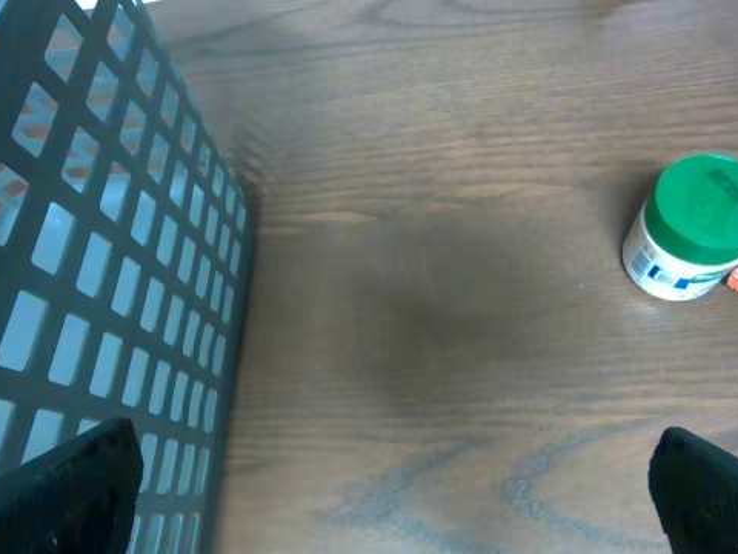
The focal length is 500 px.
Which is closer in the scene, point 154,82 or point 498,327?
point 154,82

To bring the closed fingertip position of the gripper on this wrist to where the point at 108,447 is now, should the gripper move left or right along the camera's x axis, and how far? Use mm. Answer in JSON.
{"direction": "left", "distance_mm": 49}

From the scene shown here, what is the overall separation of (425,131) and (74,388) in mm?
341

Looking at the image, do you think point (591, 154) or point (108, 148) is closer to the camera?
point (108, 148)

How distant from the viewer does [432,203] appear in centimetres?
41.1

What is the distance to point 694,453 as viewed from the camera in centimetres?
8.0

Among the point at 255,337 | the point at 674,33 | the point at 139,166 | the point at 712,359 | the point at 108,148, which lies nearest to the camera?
the point at 108,148

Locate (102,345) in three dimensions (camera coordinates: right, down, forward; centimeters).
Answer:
(-11.2, 2.9, 21.9)

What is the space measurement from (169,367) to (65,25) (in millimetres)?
162

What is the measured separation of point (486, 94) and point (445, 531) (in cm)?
35.9

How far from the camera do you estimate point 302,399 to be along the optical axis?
366 mm

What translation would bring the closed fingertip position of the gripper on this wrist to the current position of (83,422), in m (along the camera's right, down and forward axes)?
(-0.118, 0.023, 0.108)

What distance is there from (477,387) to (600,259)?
134 mm

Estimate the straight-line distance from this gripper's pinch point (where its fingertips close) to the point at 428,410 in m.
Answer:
0.259

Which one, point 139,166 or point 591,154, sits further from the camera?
point 591,154

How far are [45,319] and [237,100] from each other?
0.371 meters

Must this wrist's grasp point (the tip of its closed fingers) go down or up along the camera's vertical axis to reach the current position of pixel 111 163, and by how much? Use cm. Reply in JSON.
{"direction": "up", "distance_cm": 8.4}

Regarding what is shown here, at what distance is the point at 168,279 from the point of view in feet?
0.895

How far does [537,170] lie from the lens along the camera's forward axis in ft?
1.326

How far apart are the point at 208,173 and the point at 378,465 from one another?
0.729 feet

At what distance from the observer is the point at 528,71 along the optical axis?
449mm

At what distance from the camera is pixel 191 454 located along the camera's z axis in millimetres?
294

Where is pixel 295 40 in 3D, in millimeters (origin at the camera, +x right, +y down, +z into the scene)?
(-75, -246, 525)

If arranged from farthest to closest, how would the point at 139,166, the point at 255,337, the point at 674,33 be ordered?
the point at 674,33 → the point at 255,337 → the point at 139,166

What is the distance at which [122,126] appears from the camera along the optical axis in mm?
237

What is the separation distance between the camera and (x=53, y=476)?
0.072m

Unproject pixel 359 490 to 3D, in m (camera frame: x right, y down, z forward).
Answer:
(-0.006, 0.142, 0.333)
